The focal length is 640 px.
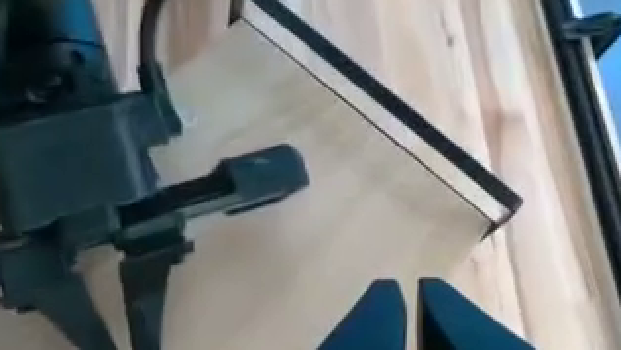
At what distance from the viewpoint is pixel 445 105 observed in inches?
22.76

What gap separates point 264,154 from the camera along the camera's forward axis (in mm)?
273

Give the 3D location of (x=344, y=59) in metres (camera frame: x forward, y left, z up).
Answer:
(0.358, -0.020, 0.064)

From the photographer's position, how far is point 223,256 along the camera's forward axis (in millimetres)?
332

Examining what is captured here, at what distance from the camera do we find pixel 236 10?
389mm

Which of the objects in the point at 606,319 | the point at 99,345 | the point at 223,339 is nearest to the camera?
the point at 99,345

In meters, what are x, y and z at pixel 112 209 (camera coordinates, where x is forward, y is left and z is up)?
(0.257, 0.078, -0.014)

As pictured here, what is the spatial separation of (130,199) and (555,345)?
405 mm

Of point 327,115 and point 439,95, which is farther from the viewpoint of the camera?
point 439,95

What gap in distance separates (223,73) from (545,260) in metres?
0.320

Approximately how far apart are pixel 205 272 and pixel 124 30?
297 millimetres

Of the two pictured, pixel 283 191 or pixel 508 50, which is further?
pixel 508 50

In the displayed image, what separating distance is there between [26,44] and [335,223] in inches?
6.89

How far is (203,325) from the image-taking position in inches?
12.40

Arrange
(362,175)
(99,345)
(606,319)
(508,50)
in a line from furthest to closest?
(508,50)
(606,319)
(362,175)
(99,345)

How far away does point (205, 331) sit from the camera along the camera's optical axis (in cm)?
31.4

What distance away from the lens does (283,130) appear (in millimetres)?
369

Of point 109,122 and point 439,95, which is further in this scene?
point 439,95

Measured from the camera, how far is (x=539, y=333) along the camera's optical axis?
50.0cm

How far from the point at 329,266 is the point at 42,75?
0.550ft

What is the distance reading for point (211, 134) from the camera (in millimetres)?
360

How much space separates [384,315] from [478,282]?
0.447 m

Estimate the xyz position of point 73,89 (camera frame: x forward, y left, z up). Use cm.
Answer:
(24.9, 9.0, 3.2)
